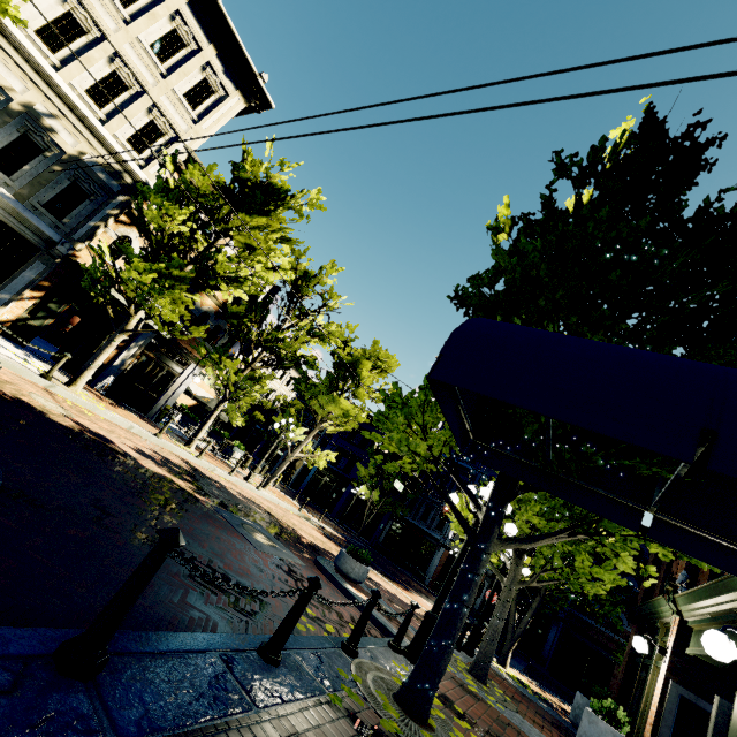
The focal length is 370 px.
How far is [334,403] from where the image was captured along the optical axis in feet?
63.8

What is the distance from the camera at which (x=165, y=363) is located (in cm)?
1722

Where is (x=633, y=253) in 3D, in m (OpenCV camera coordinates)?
(4.08, -1.76, 5.66)

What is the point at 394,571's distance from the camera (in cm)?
2416

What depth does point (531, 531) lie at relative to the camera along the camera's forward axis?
29.4 ft

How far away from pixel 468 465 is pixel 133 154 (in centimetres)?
3221

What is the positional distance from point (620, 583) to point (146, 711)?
397 inches

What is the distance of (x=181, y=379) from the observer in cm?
1786

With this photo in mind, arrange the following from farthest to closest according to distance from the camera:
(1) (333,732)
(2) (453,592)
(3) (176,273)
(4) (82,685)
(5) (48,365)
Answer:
(5) (48,365) > (3) (176,273) > (2) (453,592) > (1) (333,732) > (4) (82,685)

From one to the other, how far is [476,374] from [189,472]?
10977mm

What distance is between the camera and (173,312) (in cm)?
1209

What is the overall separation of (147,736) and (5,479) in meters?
3.54

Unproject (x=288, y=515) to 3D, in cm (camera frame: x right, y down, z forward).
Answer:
(-370, 679, 1705)

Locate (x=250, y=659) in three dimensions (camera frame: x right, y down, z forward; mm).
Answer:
(-1114, 2743, 3477)

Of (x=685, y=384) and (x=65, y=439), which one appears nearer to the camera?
(x=685, y=384)

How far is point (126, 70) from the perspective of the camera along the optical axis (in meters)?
12.9

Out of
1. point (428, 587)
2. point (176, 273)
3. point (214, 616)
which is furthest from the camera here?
point (428, 587)

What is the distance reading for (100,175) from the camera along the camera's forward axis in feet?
43.1

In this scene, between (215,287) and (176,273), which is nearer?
(176,273)

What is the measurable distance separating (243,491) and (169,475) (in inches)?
246

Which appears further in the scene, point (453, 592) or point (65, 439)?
point (65, 439)

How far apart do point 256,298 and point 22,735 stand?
15.6 metres

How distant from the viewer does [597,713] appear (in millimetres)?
8398
